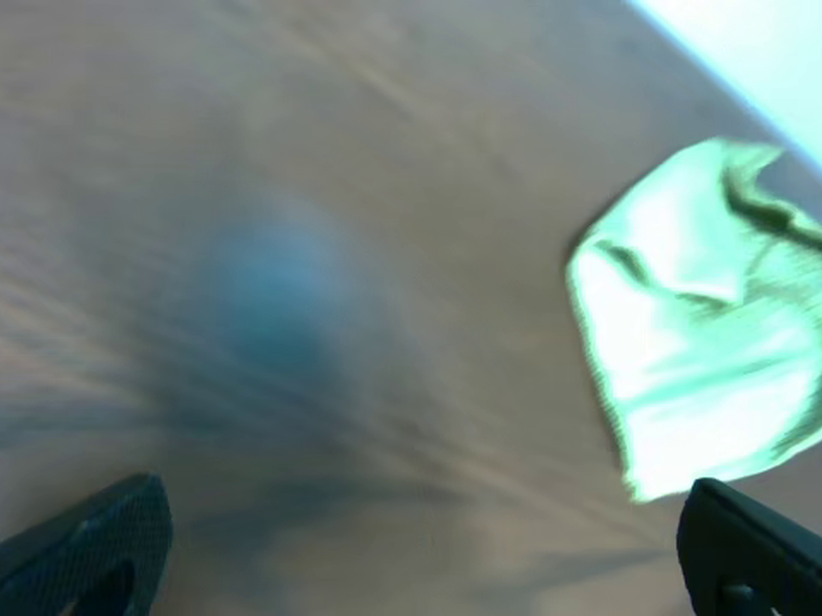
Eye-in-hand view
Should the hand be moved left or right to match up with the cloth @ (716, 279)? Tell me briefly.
From the hand's current position, the cloth @ (716, 279) is to the right.
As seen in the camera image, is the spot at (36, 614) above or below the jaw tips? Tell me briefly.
In the camera image, the spot at (36, 614) is below the jaw tips.
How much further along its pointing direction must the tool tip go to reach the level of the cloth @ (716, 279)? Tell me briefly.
Looking down the gripper's axis, the fingertips are behind the cloth @ (716, 279) by 29 centimeters.
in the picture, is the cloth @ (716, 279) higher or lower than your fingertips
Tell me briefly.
The cloth @ (716, 279) is higher in the picture.
